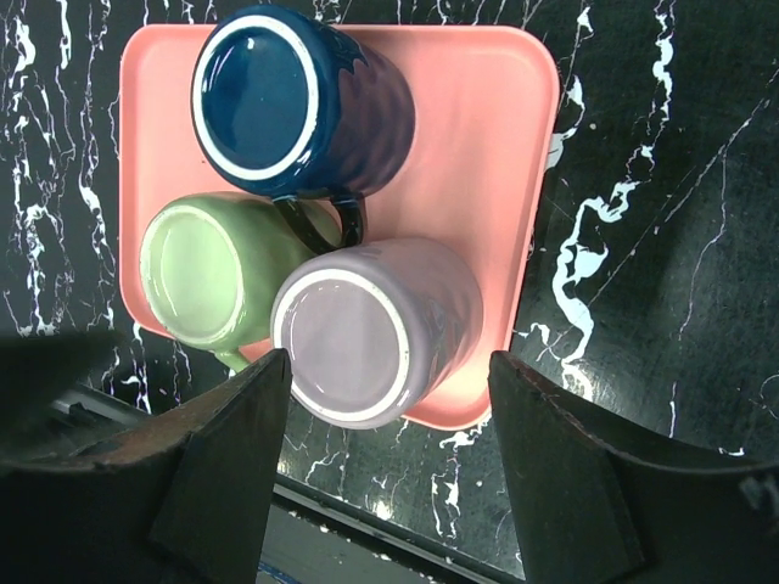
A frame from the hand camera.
[request] How far should the blue mug located at (304, 112) move left/right, up/down and forward/back, in the camera's frame, to reach where the pink tray located at (482, 82) is? Give it in cm. Count left and down and forward as positive. Return JSON.
[reply] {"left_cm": -8.5, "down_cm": -3.4, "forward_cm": 4.7}
[request] The gripper's maximum opening is 24 centimeters. Is the blue mug narrow enough to go between the fingers? Return JSON.
[reply] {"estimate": true}
